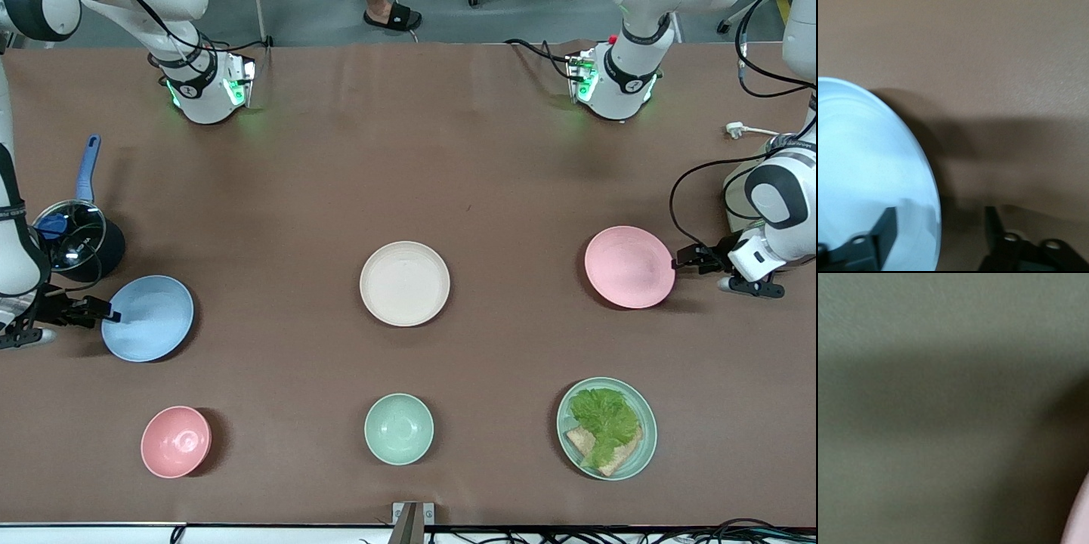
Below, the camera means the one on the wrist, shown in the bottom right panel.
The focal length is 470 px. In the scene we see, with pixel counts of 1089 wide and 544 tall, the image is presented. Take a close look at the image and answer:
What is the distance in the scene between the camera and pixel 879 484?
0.17m

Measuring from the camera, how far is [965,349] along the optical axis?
0.16m

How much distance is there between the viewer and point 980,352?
164 mm

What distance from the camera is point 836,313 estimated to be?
158 millimetres

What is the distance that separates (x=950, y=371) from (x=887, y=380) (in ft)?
0.07

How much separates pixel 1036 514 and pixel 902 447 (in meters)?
0.06

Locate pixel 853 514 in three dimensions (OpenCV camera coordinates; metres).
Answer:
(-0.035, 0.037, 0.166)

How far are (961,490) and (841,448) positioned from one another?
44mm

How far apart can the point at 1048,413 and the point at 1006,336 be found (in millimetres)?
32

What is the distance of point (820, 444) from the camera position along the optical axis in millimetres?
162

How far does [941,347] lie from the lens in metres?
0.16

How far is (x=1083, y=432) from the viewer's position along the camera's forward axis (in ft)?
0.57

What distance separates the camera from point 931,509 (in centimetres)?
16.8

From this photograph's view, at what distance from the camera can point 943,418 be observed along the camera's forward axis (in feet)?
0.54

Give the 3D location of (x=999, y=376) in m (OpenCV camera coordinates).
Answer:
(0.016, -0.011, 0.166)

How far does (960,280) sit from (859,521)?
0.292 feet

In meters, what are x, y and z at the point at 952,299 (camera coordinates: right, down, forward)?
(0.000, -0.036, 0.161)

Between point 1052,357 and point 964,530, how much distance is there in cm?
7.1
